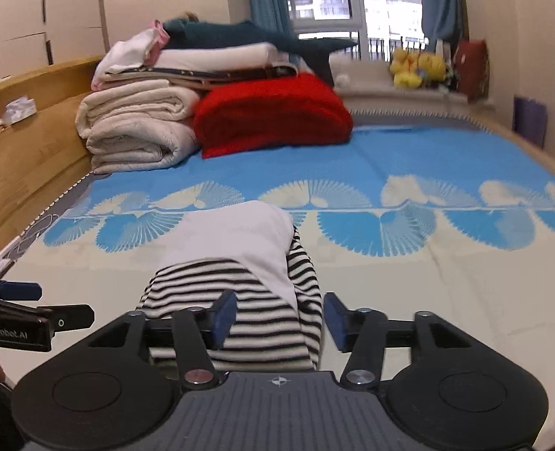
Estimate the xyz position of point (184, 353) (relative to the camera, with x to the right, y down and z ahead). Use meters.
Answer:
(-0.025, 0.034, 0.065)

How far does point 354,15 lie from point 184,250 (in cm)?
227.7

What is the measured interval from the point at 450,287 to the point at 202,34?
121.5 centimetres

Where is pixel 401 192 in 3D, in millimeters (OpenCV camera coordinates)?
(306, -84, 631)

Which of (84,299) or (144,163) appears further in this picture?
(144,163)

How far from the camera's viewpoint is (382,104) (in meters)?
1.29

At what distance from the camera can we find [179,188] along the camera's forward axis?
2.623ft

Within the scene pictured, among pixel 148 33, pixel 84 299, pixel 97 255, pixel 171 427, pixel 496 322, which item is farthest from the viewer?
pixel 148 33

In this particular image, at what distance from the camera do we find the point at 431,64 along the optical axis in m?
1.17

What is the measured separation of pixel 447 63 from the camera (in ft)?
3.87

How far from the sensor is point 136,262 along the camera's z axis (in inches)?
20.59

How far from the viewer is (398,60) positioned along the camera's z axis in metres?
1.30

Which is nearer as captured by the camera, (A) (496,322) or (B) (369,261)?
(A) (496,322)

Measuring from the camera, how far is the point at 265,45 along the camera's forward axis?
86.5 cm

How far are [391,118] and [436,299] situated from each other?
110.7 centimetres

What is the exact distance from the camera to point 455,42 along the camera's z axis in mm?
1341

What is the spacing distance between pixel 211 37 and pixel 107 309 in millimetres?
1071

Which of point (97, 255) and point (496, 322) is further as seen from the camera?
point (97, 255)

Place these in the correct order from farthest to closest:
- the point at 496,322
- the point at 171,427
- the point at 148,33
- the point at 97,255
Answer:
1. the point at 148,33
2. the point at 97,255
3. the point at 496,322
4. the point at 171,427

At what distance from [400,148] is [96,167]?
4.220 feet

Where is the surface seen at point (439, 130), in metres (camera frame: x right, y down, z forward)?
(0.721, -0.428, 1.027)

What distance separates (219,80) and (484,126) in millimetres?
1310

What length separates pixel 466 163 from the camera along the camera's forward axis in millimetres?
737
